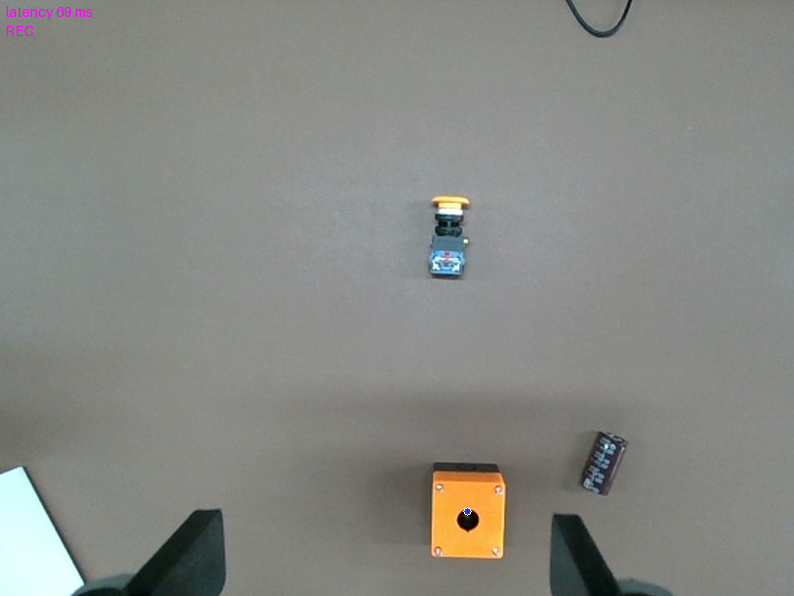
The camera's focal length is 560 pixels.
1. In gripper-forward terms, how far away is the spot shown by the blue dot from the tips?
15.1 inches
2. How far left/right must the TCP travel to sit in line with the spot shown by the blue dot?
Right 2.1 inches
